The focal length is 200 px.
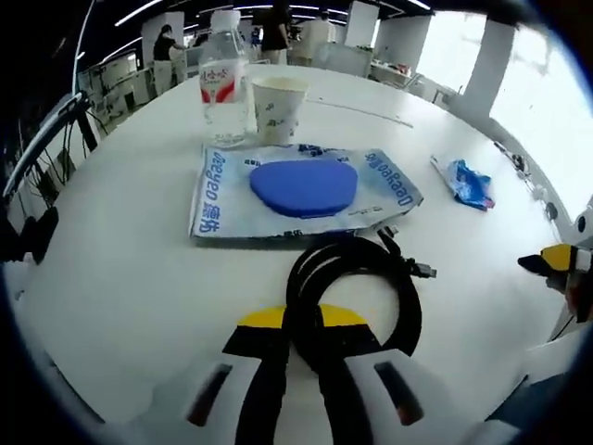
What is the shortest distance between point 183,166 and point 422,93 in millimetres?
3620

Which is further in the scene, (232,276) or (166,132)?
(166,132)

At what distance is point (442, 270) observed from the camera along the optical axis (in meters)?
0.16

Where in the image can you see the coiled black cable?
(357, 297)

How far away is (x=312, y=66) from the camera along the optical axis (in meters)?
1.20

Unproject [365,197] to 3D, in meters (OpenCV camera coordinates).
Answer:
(0.063, -0.022, 0.188)

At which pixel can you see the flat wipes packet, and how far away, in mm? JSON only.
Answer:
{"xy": [224, 206], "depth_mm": 160}

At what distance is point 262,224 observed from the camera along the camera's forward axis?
0.15 metres

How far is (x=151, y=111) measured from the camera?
1.065 feet

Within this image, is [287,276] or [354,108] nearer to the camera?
[287,276]

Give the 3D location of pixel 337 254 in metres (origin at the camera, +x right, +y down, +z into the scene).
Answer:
(0.027, 0.027, 0.150)

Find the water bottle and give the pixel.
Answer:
[225, 91]

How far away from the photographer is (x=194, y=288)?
12.3cm

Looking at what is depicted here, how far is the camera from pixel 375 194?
0.19 m

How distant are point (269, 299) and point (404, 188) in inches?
6.44

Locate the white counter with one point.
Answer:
(111, 269)

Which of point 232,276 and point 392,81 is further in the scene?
point 392,81

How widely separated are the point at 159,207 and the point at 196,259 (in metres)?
0.08

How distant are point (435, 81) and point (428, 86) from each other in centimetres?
21.2

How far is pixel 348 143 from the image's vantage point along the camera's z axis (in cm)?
26.9

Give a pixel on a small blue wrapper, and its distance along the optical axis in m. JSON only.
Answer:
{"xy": [466, 182], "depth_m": 0.249}

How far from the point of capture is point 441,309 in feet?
0.43
